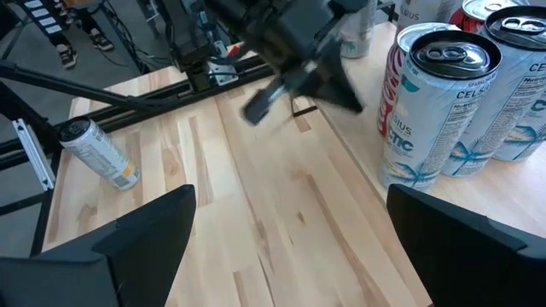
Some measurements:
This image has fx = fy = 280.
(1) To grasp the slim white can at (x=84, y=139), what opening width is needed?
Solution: About 0.056m.
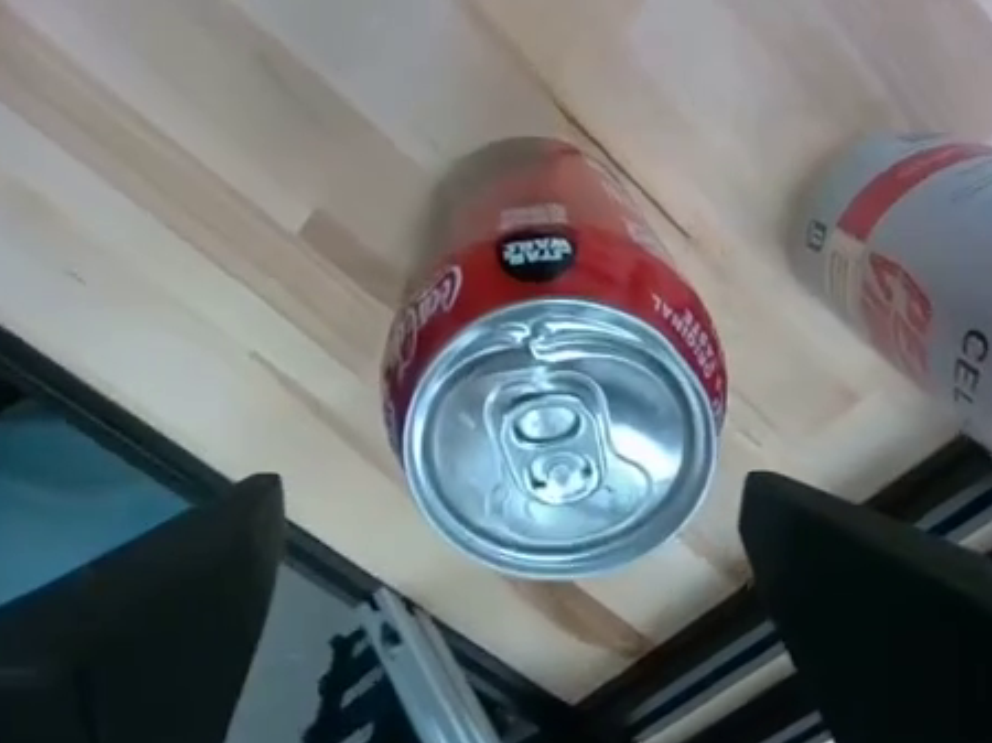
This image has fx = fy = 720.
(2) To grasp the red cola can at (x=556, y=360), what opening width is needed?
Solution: About 0.056m.
